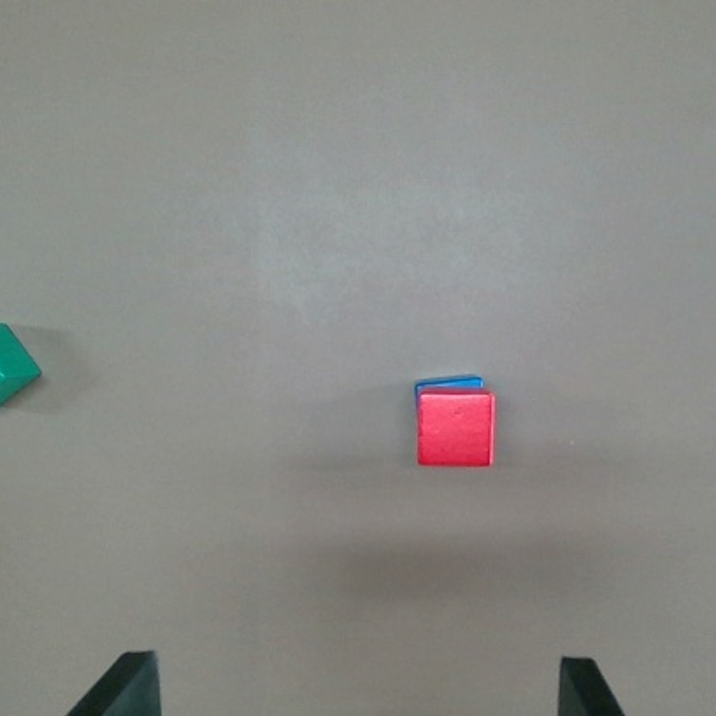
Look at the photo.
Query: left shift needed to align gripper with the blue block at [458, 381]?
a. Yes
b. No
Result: b
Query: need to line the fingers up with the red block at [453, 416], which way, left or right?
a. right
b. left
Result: a
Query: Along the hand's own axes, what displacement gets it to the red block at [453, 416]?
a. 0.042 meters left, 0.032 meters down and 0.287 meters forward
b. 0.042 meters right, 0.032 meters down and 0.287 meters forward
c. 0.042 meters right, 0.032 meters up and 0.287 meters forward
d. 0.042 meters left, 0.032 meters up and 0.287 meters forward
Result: c
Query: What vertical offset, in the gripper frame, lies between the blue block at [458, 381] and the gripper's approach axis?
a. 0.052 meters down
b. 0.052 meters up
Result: b
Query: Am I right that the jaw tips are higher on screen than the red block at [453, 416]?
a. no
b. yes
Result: a
